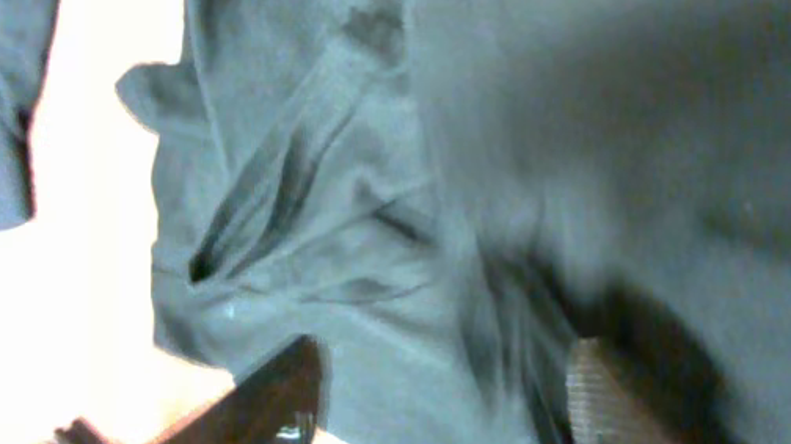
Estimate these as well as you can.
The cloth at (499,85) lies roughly 108 mm from the fingertips.
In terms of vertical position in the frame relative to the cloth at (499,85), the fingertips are further down.
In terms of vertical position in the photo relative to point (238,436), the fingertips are further up.
